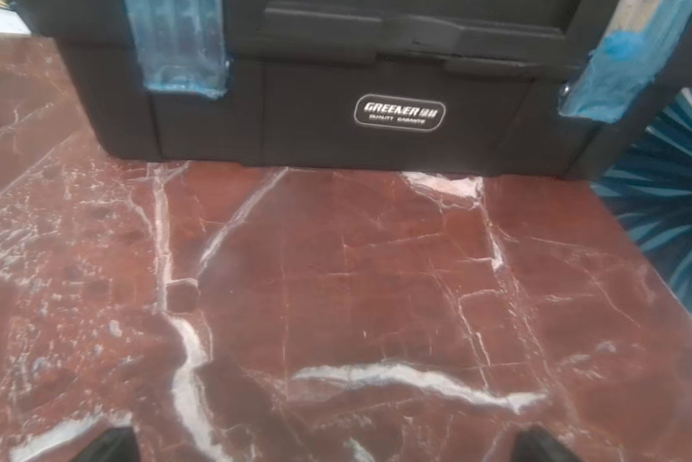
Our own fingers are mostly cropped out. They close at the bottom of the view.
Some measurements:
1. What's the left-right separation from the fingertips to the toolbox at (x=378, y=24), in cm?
right by 2.8 centimetres
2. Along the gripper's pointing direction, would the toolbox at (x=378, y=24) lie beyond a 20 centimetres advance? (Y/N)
N
